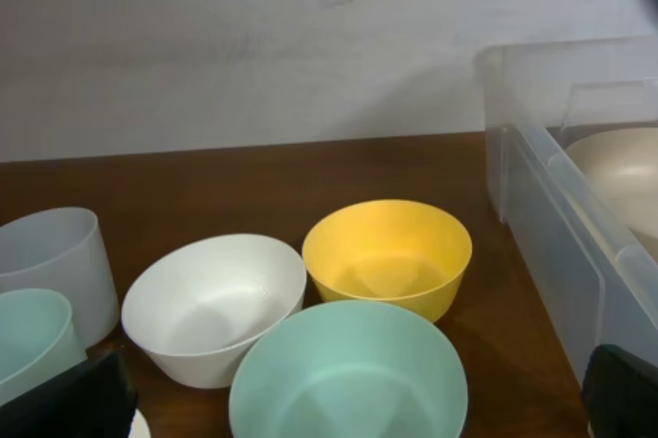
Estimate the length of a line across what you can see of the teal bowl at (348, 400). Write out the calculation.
Actual size ≈ 11.9 cm
Edges: (233, 383), (465, 383)
Apparent size = 465 − 233 = 232 px
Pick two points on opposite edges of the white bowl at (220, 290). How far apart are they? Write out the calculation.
Actual size ≈ 11.6 cm
Edges: (156, 361), (270, 238)
Apparent size = √((270 − 156)² + (361 − 238)²) = 168 px
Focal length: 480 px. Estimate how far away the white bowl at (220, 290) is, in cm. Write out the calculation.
Distance from the camera = focal length × actual size / apparent size = 480 × 11.6 / 168 = 33.1 cm
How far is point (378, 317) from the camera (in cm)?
28.4
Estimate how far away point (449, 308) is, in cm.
34.5
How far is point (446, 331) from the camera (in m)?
0.327
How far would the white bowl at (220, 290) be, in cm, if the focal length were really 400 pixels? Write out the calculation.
Distance from the camera = focal length × actual size / apparent size = 400 × 11.6 / 168 = 27.6 cm
